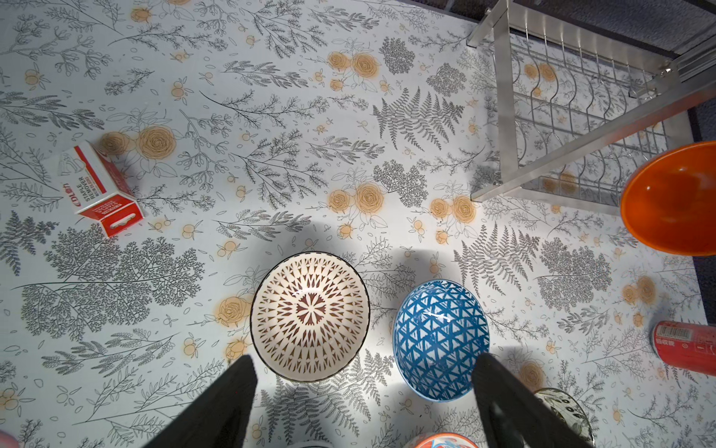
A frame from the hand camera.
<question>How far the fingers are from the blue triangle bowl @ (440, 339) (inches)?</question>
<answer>10.3in</answer>
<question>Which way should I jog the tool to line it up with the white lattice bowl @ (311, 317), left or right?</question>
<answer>Left</answer>
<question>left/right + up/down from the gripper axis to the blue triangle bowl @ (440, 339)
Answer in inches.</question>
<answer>3.9in to the right, 7.1in down</answer>
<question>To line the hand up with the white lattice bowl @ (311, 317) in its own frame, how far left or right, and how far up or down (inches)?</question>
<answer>2.3in to the left, 5.2in down</answer>
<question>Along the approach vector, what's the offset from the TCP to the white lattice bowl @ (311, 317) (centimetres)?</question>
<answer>14.9cm</answer>
